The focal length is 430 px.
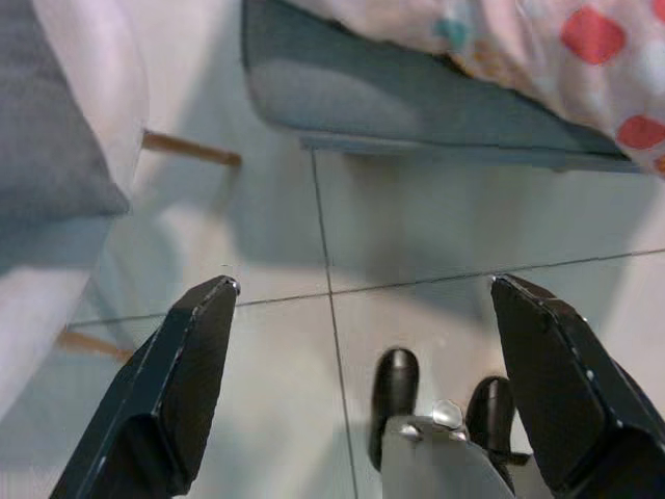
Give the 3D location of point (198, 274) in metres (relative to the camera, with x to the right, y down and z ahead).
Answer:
(-0.232, 0.044, 0.716)

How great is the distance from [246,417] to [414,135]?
54.4cm

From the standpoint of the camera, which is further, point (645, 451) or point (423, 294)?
point (423, 294)

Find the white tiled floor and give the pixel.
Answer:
(416,260)

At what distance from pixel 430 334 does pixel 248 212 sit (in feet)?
1.205

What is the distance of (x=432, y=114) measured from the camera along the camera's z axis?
1.113 ft

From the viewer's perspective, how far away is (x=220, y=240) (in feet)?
2.364

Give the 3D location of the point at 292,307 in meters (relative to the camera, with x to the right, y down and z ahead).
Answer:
(-0.073, 0.097, 0.706)

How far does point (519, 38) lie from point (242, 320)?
572 millimetres

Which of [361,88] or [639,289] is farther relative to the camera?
[639,289]

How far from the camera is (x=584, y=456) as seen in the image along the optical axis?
0.071 meters

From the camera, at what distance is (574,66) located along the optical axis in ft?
0.882

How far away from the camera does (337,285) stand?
70.9 cm

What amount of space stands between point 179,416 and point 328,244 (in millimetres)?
643

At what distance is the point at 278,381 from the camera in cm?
69.5

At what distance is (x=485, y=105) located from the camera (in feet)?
1.087

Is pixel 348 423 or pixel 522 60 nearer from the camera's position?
pixel 522 60

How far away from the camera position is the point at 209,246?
0.720 metres
